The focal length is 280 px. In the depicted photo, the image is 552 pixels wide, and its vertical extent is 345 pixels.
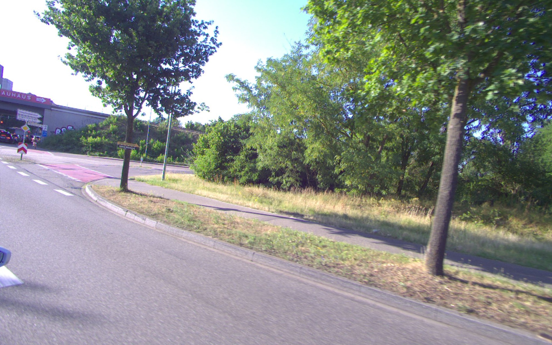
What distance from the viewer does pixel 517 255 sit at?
293 inches

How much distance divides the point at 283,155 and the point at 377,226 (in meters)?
8.80

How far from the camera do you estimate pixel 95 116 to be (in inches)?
1967

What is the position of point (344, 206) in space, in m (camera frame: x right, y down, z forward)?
(3.30, 1.24, 13.99)

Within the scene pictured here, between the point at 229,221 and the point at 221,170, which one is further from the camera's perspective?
the point at 221,170

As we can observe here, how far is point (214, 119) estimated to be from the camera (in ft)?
80.1

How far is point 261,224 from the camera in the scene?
786 cm

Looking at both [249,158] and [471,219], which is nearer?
[471,219]

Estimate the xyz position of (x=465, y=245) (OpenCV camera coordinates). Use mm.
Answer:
(5353, 1786, 8055)

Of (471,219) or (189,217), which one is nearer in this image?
(189,217)

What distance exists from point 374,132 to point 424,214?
4597 mm

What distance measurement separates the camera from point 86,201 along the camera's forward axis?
9.27m

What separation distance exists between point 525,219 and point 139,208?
49.5ft

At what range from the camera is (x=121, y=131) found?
47.8 metres

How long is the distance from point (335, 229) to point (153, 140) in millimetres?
47269

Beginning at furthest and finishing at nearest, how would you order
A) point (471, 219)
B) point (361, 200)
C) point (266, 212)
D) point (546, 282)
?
1. point (361, 200)
2. point (471, 219)
3. point (266, 212)
4. point (546, 282)

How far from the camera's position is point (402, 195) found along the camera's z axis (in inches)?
745

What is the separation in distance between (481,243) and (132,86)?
12.5 metres

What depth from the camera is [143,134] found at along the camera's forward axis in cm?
4954

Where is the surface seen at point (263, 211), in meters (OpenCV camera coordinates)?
(-0.53, 1.12, 10.55)

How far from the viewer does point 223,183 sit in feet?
69.0

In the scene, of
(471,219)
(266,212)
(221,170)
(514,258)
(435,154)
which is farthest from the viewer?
(221,170)

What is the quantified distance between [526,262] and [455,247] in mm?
1505
